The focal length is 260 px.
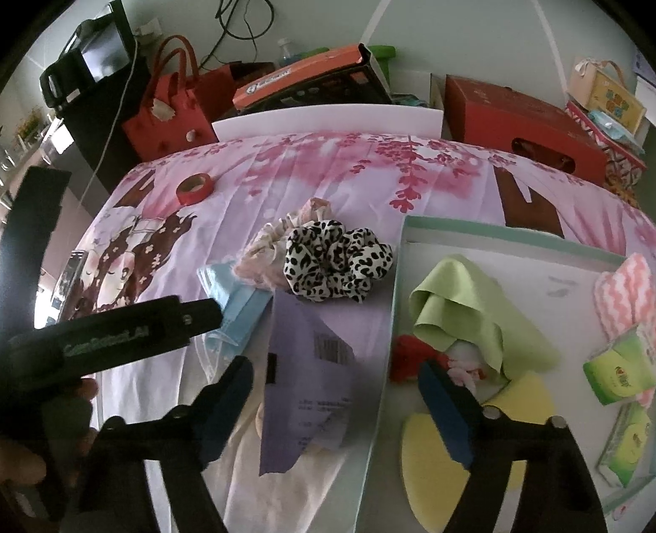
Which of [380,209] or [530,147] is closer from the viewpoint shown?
[380,209]

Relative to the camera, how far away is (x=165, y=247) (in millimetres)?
259

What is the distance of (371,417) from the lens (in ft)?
0.45

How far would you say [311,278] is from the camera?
6.63 inches

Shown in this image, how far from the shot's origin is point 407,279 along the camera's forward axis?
187 mm

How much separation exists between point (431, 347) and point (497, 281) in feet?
0.30

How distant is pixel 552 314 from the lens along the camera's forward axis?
14.6 cm

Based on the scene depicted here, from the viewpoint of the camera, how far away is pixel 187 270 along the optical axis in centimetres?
23.0

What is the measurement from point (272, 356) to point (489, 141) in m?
0.45

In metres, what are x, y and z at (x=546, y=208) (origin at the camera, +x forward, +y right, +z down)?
(0.213, 0.247, -0.073)

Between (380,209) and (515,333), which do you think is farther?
(380,209)

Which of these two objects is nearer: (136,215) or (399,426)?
(399,426)

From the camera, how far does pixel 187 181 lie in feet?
1.04

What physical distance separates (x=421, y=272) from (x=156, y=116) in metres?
0.61

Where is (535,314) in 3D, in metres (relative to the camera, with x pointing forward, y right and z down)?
(0.151, 0.161, 0.033)

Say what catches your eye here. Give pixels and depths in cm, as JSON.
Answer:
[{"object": "teal box", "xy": [396, 287], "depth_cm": 15.6}, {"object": "green cloth", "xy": [463, 304], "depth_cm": 13.2}]

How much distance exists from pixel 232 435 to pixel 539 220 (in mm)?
341

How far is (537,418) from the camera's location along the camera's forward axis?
0.288 ft
